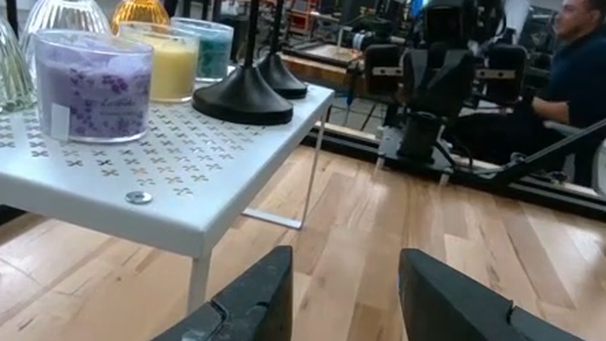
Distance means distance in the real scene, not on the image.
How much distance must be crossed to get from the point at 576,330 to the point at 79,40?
489mm

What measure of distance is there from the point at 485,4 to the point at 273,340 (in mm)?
580

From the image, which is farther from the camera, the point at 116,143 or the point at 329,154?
the point at 329,154

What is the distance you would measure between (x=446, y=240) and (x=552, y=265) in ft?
0.457

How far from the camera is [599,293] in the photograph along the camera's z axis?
1.646 ft

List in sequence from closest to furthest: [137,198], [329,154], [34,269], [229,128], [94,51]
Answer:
[137,198]
[94,51]
[229,128]
[34,269]
[329,154]

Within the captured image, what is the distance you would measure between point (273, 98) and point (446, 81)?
0.907 feet

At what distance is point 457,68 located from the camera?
50.8cm

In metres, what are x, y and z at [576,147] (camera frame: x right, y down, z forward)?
(0.453, -0.037, 0.719)

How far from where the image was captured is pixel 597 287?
51.9 centimetres

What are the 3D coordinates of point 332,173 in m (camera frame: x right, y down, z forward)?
(0.046, 0.006, 0.698)

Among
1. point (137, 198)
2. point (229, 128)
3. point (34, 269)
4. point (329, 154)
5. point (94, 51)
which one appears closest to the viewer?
point (137, 198)

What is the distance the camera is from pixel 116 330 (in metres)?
0.306

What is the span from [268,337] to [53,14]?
0.291m

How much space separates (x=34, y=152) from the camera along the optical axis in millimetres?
200

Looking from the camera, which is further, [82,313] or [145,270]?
[145,270]

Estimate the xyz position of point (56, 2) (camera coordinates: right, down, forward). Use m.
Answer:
(-0.160, -0.109, 0.296)

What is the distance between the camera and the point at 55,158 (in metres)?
0.196

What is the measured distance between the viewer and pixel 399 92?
573mm

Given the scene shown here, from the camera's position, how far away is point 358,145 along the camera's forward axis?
0.824m

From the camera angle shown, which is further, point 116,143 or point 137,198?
point 116,143

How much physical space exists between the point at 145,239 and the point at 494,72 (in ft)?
1.580

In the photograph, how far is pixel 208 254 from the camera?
170mm
